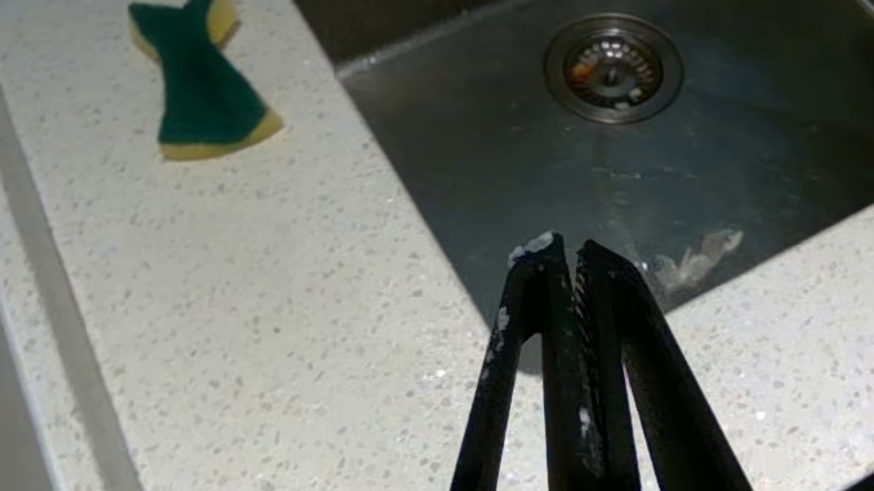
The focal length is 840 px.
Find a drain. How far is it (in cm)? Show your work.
Pixel: (610, 59)
Edges: (545, 68), (681, 68)
Apparent size = 681 - 545 = 136 px
Physical size ≈ 11.4 cm
Distance = focal length · physical size / apparent size = 840 · 11.4 / 136 = 70.4 cm
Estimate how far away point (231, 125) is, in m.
0.397
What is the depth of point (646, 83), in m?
0.692
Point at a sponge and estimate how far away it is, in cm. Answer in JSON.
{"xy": [215, 120], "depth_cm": 39.8}
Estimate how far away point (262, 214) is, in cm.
38.7
